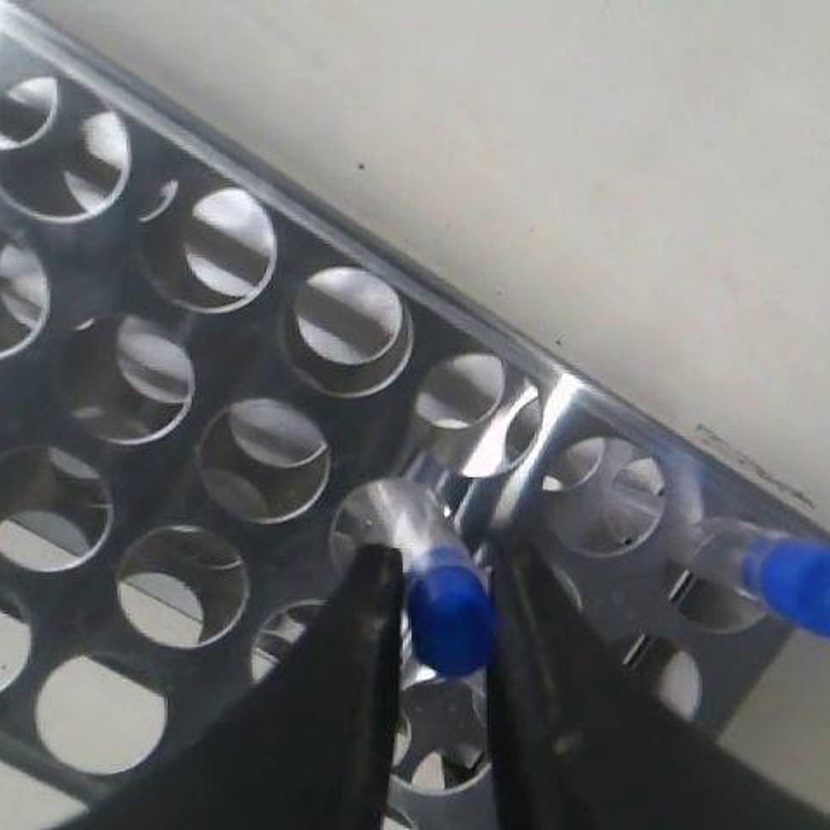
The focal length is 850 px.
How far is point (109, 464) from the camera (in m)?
0.141
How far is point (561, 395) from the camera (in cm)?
14.2
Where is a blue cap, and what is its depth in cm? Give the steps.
Position in the image: (452, 618)
Edge pixels: (442, 566), (462, 674)
Size in the image = sqrt((462 - 442)**2 + (674 - 566)**2) = 110 px
Physical size ~ 1.5 cm
Depth = focal length * physical size / size in the image = 850 * 1.5 / 110 = 11.6 cm
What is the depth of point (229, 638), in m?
0.147
